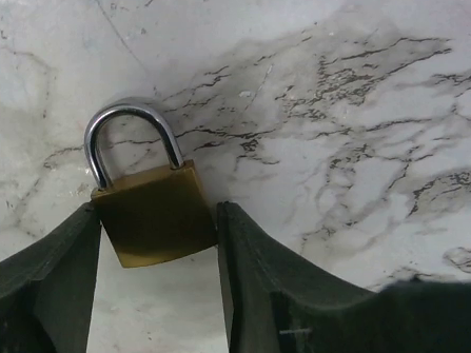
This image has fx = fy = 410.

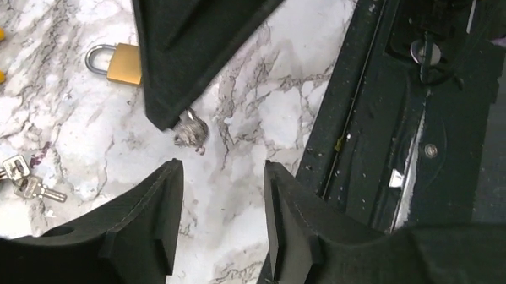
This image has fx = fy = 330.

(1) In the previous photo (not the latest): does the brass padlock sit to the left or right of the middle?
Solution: Left
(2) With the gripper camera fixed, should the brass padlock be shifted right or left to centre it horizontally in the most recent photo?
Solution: Right
